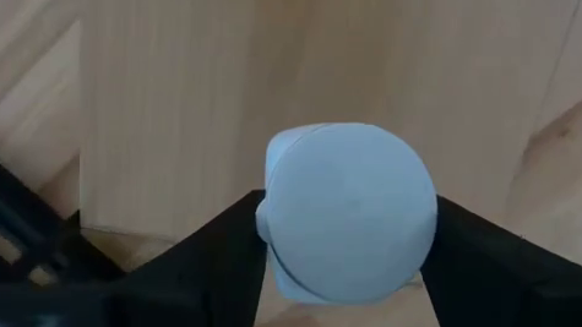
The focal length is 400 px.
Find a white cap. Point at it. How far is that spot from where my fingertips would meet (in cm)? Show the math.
Where the fingertips would meet: pixel (344, 212), depth ~ 11.0 cm
White cap: pixel (347, 208), depth ~ 8.5 cm
Ahead = object depth - fingertip depth = 8.5 - 11.0 = -2.5 cm
Right of the fingertips ~ -0.2 cm
Down from the fingertips ~ -0.5 cm
Distance = sqrt(ahead**2 + right**2 + down**2) = sqrt((-2.5)**2 + (-0.2)**2 + (-0.5)**2) = 2.6 cm
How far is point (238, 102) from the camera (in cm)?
17.2
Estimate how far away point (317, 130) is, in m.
0.087
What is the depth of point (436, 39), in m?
0.161
